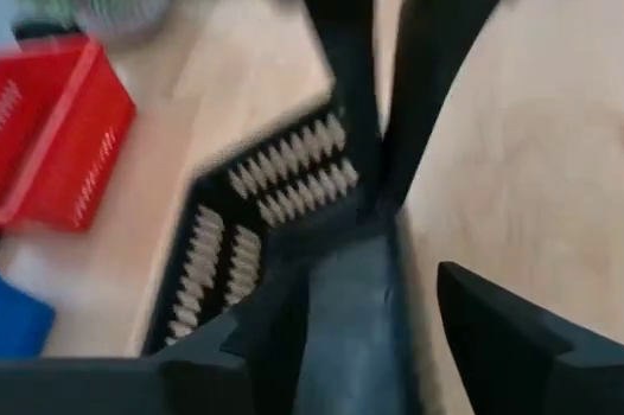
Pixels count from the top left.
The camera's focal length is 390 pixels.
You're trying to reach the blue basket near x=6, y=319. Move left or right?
I'm going with left.
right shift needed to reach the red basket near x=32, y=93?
no
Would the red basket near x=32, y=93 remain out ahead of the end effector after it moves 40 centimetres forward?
no
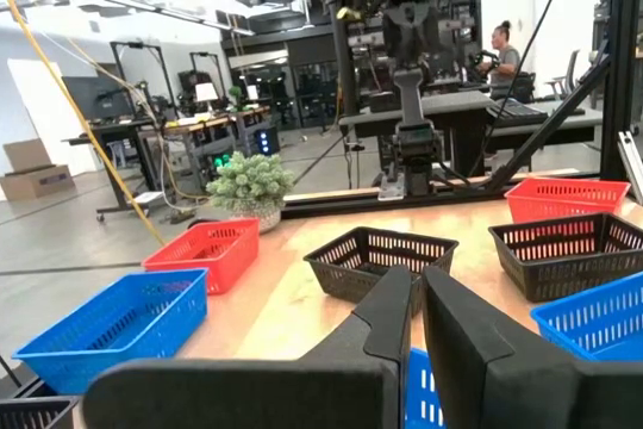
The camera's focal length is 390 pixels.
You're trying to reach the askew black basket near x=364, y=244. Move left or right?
I'm going with left.
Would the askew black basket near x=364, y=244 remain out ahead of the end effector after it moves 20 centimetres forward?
yes
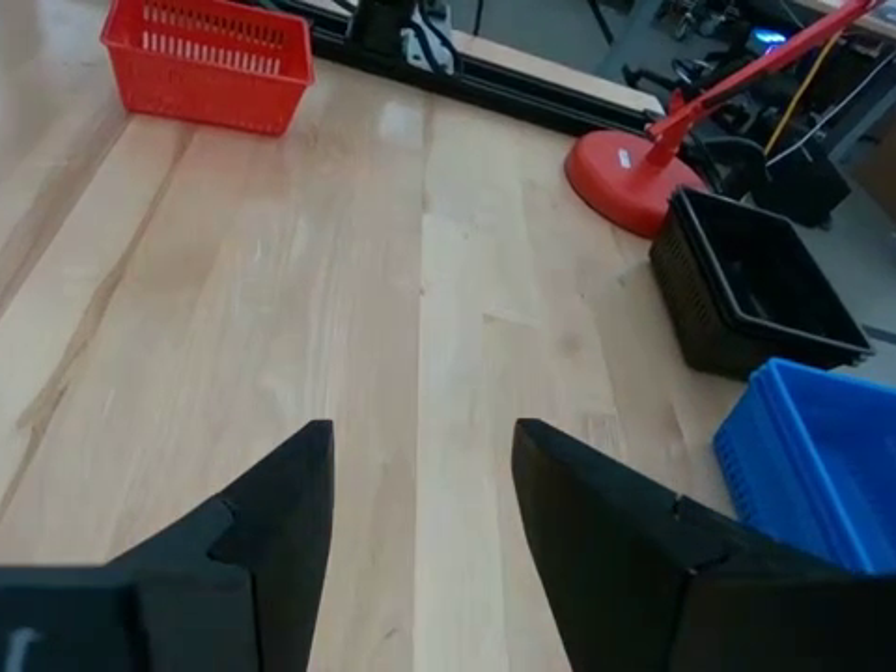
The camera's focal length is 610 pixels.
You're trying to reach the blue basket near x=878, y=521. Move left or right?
I'm going with right.
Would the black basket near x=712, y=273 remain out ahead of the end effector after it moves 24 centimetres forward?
yes
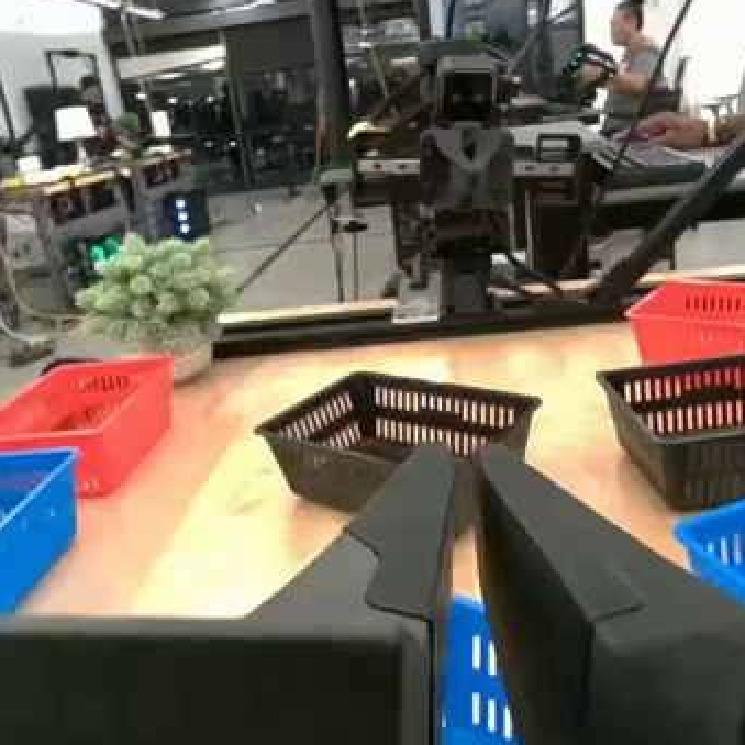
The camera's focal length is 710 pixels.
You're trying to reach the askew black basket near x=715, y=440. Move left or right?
I'm going with right.
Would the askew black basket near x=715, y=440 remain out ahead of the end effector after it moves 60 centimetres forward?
no
